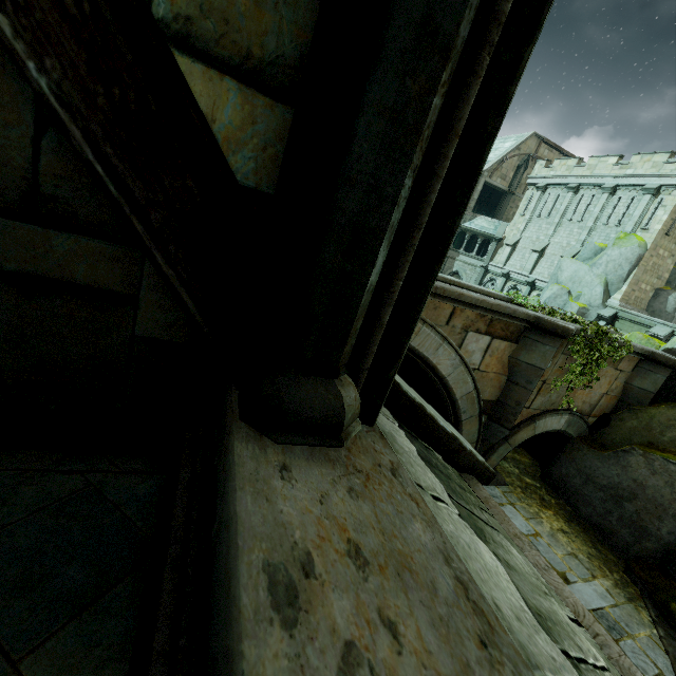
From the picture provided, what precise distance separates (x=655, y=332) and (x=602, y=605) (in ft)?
70.5

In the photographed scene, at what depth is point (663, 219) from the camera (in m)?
23.5

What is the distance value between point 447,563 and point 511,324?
27.3 feet

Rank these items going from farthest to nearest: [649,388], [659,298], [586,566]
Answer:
[659,298] → [649,388] → [586,566]

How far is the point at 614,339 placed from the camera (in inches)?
369

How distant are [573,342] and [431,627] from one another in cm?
1025

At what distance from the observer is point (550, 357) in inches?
332

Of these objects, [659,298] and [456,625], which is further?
[659,298]

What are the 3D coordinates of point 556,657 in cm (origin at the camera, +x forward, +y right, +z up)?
(113, 73, -107)

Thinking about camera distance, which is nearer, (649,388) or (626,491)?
(626,491)

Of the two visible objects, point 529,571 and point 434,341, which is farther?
point 434,341

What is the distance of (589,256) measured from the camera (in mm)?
26516

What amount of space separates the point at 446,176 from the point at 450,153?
0.14 metres

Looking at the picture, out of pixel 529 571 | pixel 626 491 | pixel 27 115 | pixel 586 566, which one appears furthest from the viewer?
pixel 626 491

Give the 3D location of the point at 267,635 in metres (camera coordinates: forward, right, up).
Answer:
(0.57, -0.12, -0.50)

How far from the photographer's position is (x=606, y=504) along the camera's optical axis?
941 centimetres

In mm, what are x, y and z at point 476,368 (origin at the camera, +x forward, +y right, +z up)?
(8484, 3487, -756)

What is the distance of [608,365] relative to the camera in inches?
396

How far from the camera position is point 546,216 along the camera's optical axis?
31.8m

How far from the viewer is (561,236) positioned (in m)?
30.0

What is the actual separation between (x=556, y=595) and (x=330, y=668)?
7.49ft

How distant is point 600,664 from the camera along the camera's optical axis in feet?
5.11

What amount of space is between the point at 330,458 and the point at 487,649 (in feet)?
1.94
